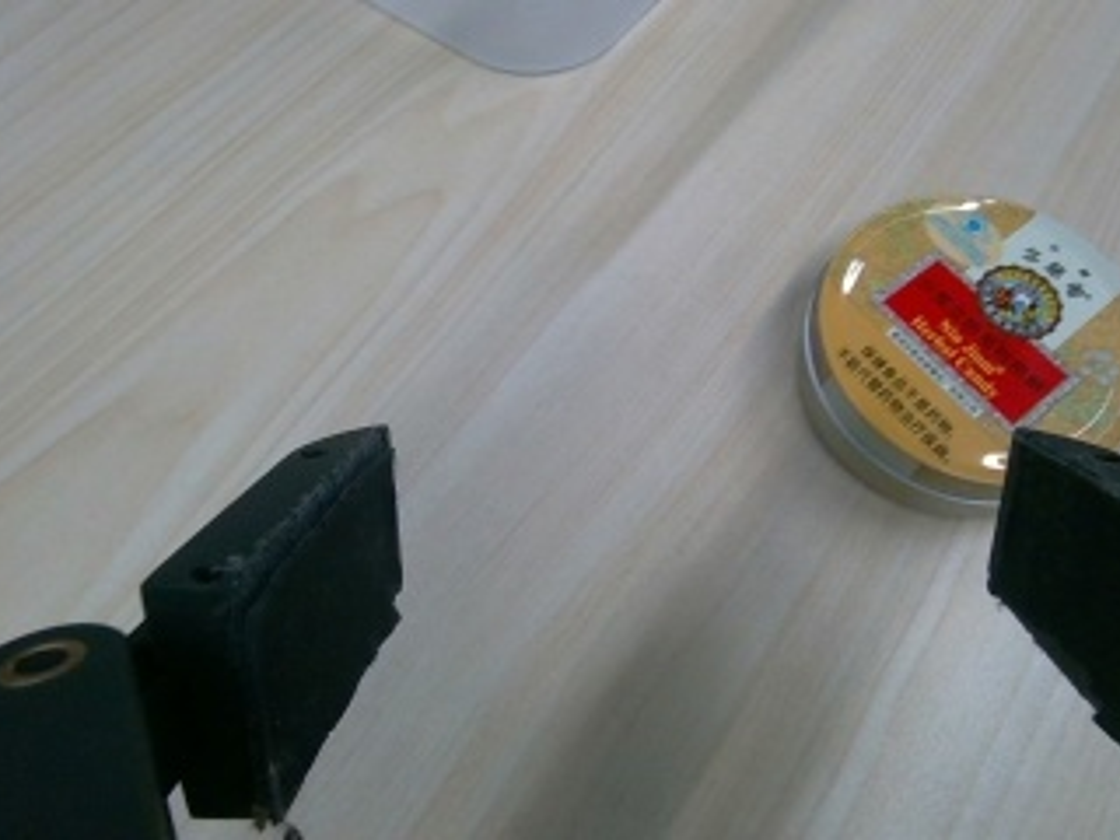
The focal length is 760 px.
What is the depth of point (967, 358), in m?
0.156
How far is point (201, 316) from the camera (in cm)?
18.4
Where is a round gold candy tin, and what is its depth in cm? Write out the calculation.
Pixel: (971, 320)
Edge pixels: (814, 423), (1118, 271)
Apparent span = sqrt((1118 - 814)^2 + (423 - 271)^2) = 340 px
Physical span ≈ 7.4 cm
Depth = focal length * physical span / apparent span = 760 * 7.4 / 340 = 16.5 cm
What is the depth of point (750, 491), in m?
0.169
